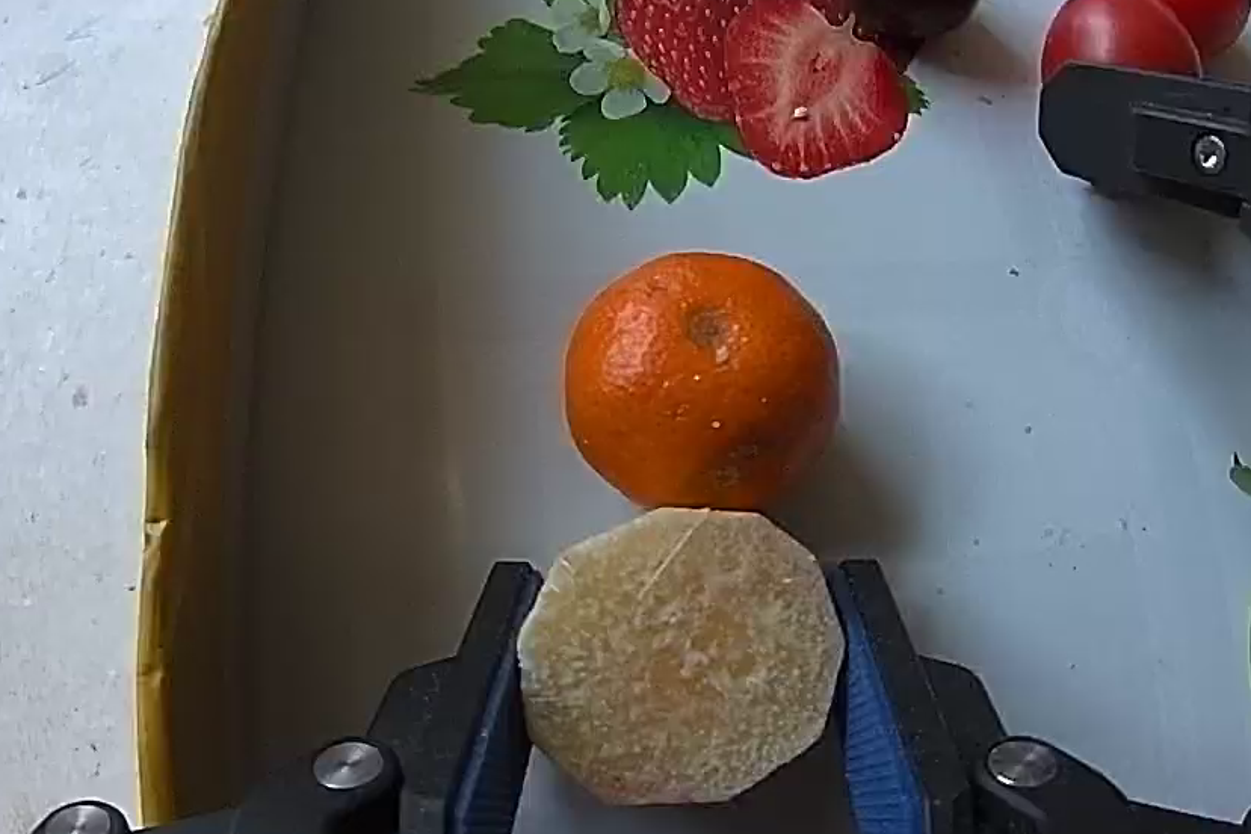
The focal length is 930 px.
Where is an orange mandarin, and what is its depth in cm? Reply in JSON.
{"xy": [700, 379], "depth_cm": 11.1}
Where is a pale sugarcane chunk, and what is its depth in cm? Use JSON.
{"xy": [677, 659], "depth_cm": 9.8}
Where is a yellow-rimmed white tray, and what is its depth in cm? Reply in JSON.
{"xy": [186, 296], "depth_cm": 10.0}
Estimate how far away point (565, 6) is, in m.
0.162
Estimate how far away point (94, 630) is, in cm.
11.6
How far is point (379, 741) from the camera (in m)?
0.085
